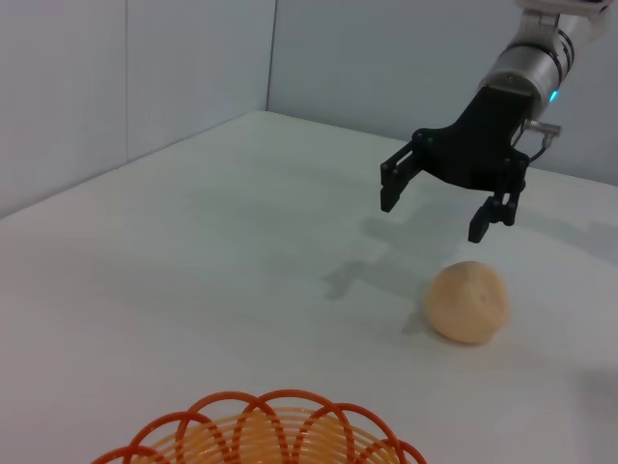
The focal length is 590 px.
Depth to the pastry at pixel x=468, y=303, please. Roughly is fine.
~0.43 m.

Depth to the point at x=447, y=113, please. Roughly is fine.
~0.90 m.

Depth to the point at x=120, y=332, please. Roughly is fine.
~0.40 m.

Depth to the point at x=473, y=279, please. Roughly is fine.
~0.44 m.

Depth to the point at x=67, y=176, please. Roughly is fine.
~0.58 m.

